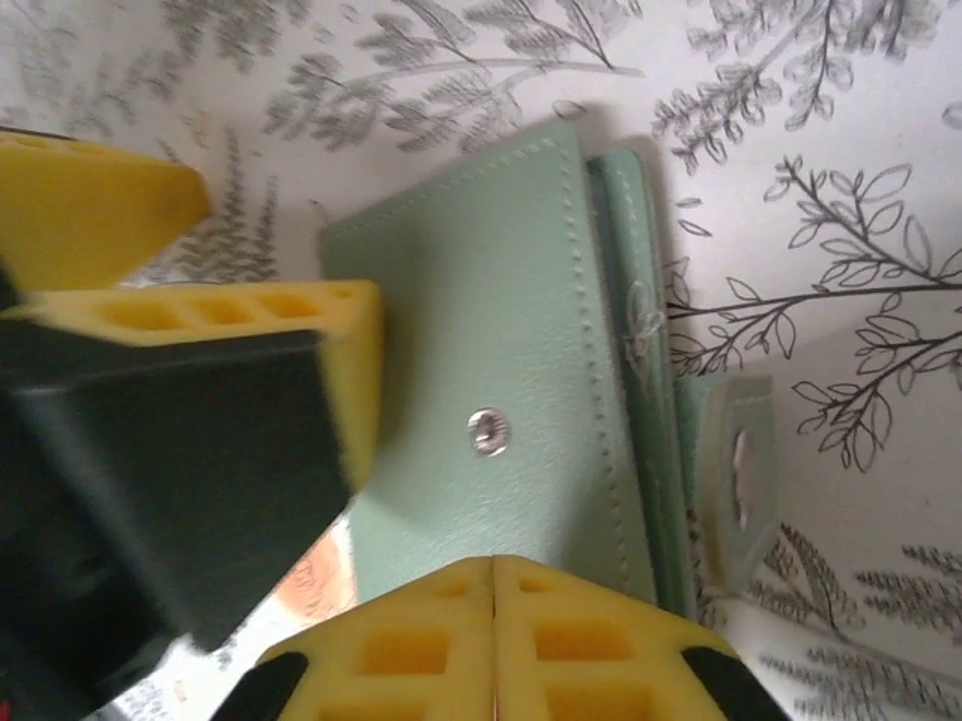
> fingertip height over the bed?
0.029 m.
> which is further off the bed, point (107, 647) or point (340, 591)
Point (107, 647).
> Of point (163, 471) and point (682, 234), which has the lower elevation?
Point (682, 234).
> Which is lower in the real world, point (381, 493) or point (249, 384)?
Point (381, 493).
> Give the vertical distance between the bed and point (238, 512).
0.054 m.
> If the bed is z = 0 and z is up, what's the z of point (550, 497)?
0.015 m.
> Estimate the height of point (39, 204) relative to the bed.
0.046 m.
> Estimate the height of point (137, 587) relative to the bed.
0.065 m.
